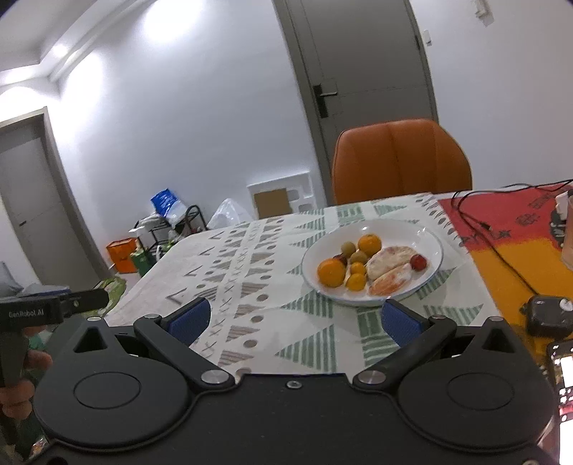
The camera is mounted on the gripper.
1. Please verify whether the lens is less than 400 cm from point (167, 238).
yes
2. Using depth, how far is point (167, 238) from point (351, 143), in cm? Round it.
187 cm
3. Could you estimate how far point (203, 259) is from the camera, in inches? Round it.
22 in
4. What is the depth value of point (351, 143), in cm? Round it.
80 cm
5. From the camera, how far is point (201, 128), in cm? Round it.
175 cm
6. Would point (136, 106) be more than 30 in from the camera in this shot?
yes
